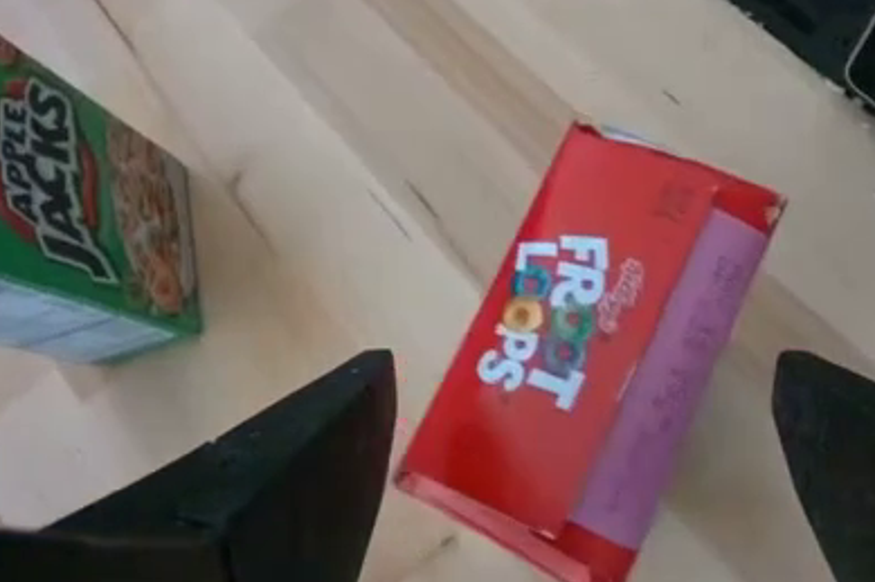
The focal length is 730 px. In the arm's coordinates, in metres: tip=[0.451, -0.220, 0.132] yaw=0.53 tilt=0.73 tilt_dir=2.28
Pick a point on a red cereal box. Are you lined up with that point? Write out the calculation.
Red cereal box: pixel (606, 371)
Where the gripper would land, going straight down: (590, 384)
Offset right in the image ≈ 0.002 m
Offset up in the image ≈ 0.002 m
Image right, in the arm's axes = (cos(yaw), sin(yaw)) = (cos(0.53), sin(0.53)) = (0.863, 0.506)
Image up, in the arm's axes = (-sin(yaw), cos(yaw)) = (-0.506, 0.863)
Move = offset right * image right + offset up * image up = 0.002 * (0.863, 0.506) + 0.002 * (-0.506, 0.863) = (0.001, 0.003) m
Target = tip + move = (0.451, -0.220) + (0.001, 0.003) = (0.452, -0.217) m
Length of the move = sqrt(0.001^2 + 0.003^2) = 0.003 m
Lined up (within 0.02 m)? 0.003 < 0.02, so yes
